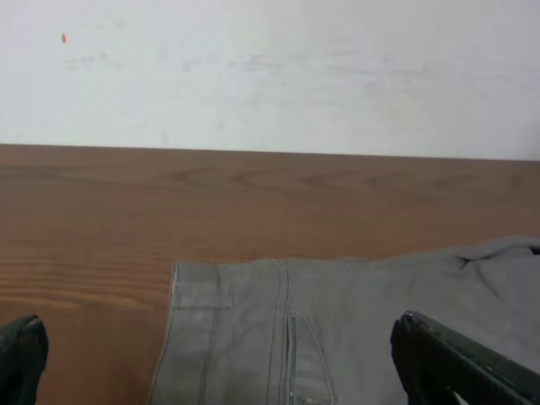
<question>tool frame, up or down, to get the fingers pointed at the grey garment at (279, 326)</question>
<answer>Down</answer>
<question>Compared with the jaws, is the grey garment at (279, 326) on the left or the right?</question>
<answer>Right</answer>
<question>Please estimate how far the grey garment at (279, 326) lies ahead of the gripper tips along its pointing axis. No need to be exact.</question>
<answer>157 mm</answer>
